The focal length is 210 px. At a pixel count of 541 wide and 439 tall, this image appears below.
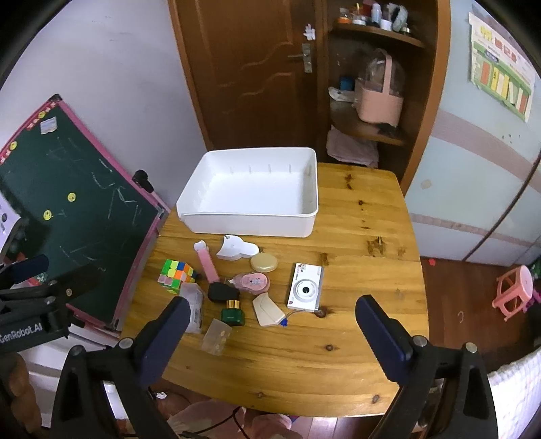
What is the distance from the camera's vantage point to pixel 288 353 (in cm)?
32.4

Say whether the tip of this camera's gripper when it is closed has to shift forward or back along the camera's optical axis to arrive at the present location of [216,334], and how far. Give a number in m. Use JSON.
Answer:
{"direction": "forward", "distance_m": 0.187}

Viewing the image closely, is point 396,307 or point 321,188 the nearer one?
point 396,307

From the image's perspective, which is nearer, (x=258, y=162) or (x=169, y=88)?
(x=258, y=162)

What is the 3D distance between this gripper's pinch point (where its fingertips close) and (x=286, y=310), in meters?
0.261

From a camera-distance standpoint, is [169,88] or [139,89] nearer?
[139,89]

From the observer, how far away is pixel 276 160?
555mm

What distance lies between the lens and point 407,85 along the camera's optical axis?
491 millimetres

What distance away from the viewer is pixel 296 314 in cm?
36.4

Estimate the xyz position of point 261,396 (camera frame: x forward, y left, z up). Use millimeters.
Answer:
(282, 20, -269)

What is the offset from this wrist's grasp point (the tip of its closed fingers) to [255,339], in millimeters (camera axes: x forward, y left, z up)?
(214, 33, -144)

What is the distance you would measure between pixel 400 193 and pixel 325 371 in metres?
0.505

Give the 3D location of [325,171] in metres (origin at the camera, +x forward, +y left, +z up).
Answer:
(0.584, -0.155, 0.200)

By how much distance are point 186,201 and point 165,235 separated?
0.116 meters

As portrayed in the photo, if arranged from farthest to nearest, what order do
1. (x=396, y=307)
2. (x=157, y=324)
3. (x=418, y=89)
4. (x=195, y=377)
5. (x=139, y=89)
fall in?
(x=139, y=89) → (x=418, y=89) → (x=396, y=307) → (x=195, y=377) → (x=157, y=324)

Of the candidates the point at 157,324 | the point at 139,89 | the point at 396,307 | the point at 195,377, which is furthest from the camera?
the point at 139,89

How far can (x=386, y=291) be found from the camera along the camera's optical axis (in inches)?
14.41

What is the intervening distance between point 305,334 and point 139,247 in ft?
2.064

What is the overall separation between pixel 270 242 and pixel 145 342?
396mm

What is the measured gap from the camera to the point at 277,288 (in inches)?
15.64

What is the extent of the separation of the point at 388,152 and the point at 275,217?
2.466 ft

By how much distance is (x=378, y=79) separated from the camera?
528mm

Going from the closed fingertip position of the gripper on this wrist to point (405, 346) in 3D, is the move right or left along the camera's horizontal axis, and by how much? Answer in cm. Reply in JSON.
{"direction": "right", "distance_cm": 5.2}

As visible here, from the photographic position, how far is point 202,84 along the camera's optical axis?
1.050m

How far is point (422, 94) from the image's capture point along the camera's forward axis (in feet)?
1.366

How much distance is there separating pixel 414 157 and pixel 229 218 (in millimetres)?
667

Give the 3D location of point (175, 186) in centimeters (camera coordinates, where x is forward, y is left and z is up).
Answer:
(122.3, 63.7, 34.0)
